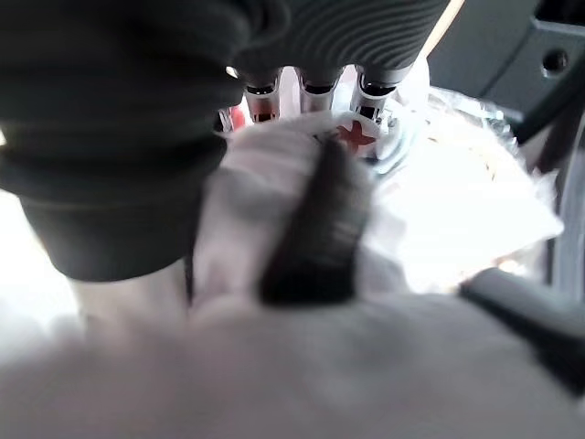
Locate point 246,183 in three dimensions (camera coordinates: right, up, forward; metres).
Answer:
(-0.011, 0.017, 0.099)

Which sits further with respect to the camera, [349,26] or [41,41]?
[349,26]

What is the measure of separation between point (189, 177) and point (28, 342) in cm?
10.0

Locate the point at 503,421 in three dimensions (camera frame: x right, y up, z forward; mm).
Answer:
(60, -50, 76)

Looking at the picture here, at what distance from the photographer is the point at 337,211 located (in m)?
0.098

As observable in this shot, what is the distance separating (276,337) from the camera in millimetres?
84

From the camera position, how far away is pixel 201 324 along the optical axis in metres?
0.087

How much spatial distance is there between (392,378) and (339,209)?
52mm

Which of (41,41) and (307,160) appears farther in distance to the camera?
(307,160)

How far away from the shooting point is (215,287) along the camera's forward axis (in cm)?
9.2

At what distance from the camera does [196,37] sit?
0.051 meters

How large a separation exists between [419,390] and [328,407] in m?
0.025

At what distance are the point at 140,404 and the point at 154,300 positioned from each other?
0.027 m

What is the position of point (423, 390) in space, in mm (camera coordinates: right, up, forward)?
(39, -42, 78)

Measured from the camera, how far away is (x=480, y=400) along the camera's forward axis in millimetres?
78

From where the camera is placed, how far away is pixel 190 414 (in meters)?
0.071

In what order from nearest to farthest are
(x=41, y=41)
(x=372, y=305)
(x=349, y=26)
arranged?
1. (x=41, y=41)
2. (x=349, y=26)
3. (x=372, y=305)

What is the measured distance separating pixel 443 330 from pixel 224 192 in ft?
0.270

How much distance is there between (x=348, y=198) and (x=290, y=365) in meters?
0.057

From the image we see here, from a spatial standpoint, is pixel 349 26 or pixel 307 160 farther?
pixel 307 160

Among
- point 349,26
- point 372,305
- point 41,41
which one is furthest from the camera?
point 372,305

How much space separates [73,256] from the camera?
0.074 m

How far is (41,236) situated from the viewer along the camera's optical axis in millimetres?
71
